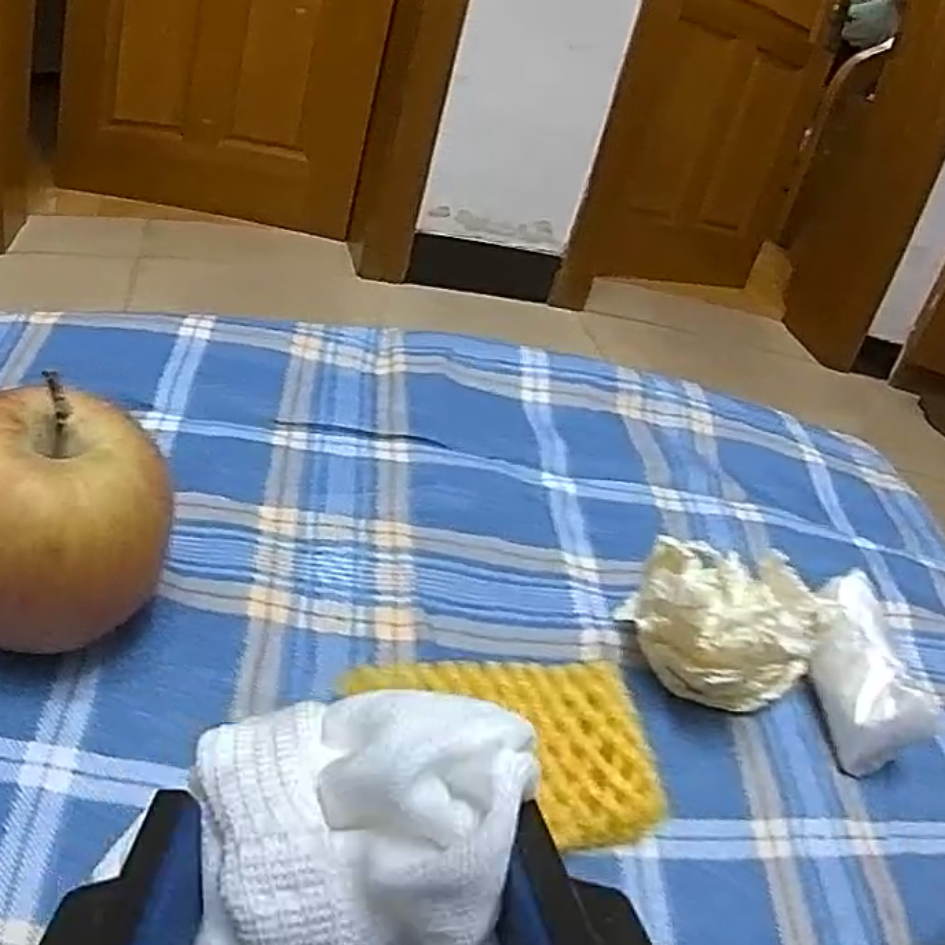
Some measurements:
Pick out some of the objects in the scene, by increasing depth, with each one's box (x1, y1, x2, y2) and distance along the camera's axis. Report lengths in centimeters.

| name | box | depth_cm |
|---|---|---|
| yellow sponge | [338, 660, 667, 850] | 20.5 |
| crumpled cream paper | [613, 536, 824, 711] | 22.4 |
| white plastic packet | [810, 572, 945, 777] | 23.3 |

